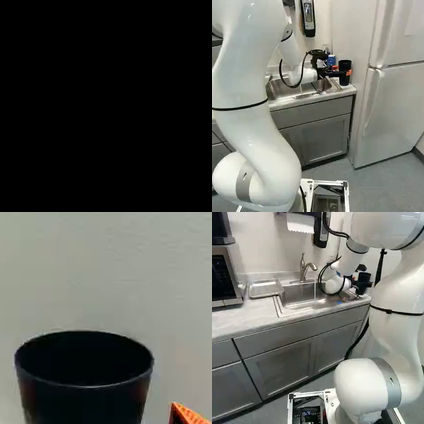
Give the depth of the point at (103, 269) relative to the camera. (in cm) Leave out the unit.
=> 19.0
I want to know how far the point at (35, 389) is from the camera. (in cm) Leave out the unit.
=> 11.4
the point at (15, 413) further from lens than the point at (168, 290)
(Y/N)
=> Y
If you measured straight from the point at (21, 324) to the point at (168, 290) with a ruler, what would you get, in cm? Leave out the unit.
=> 13.0
The point at (21, 324) — depth, in cm? Leave out the unit.
=> 21.0
Going by depth from the camera, is the point at (63, 255) the nearer one relative to the point at (61, 398)? (Y/N)
=> N
